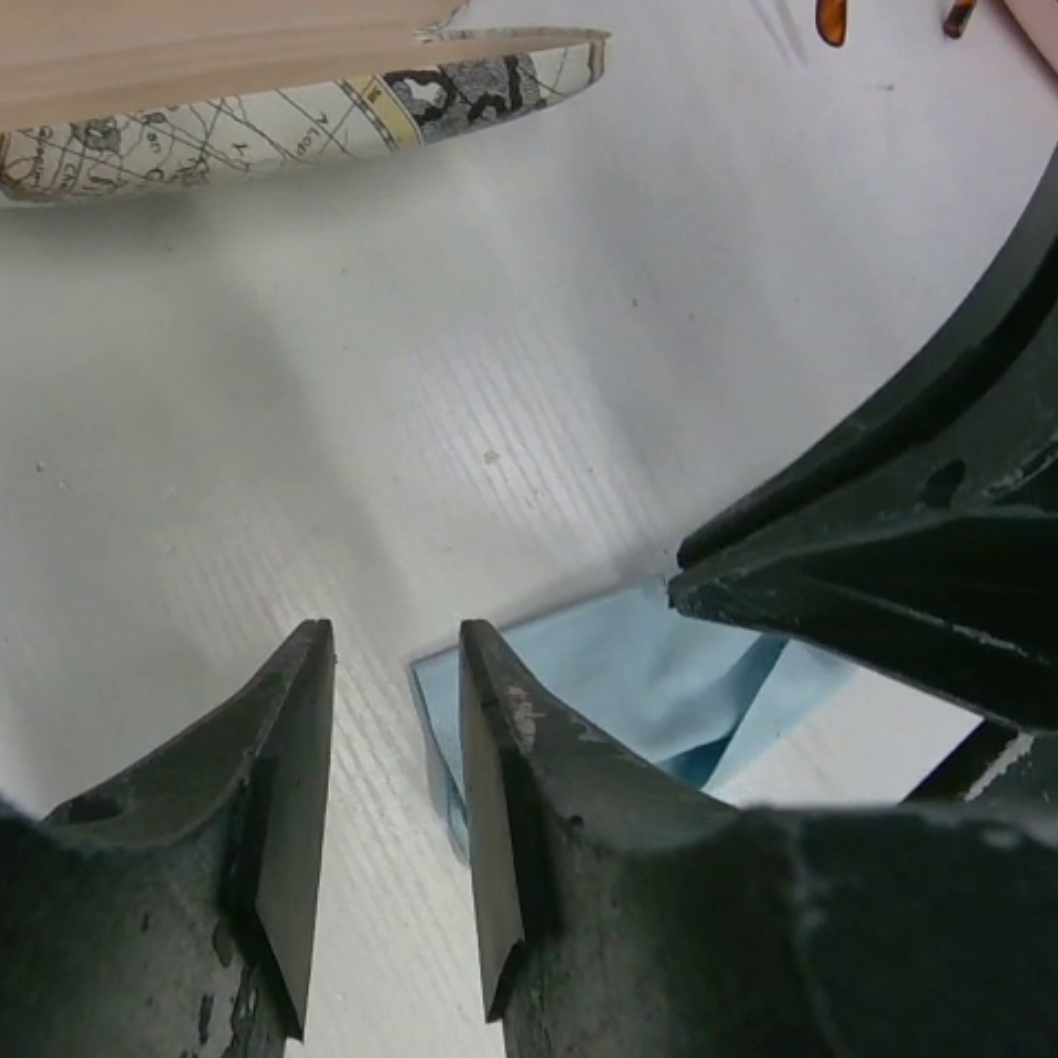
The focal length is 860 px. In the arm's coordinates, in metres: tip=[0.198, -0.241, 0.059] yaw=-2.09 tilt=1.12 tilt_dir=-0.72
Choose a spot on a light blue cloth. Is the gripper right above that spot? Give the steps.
Light blue cloth: at (697, 695)
Where the gripper would land: (309, 653)
Offset right in the picture ≈ 0.109 m
Offset up in the picture ≈ -0.010 m
Picture right, in the arm's axes = (cos(yaw), sin(yaw)) = (cos(-2.09), sin(-2.09)) = (-0.496, -0.868)
Picture up, in the arm's axes = (-sin(yaw), cos(yaw)) = (0.868, -0.496)
Move = offset right × picture right + offset up × picture up = 0.109 × (-0.496, -0.868) + (-0.010) × (0.868, -0.496) = (-0.063, -0.090) m
New position = tip + move = (0.198, -0.241) + (-0.063, -0.090) = (0.135, -0.331) m
Distance to move = √((-0.063)² + (-0.090)²) = 0.110 m
Lined up (within 0.02 m)? 0.110 ≥ 0.02, so no
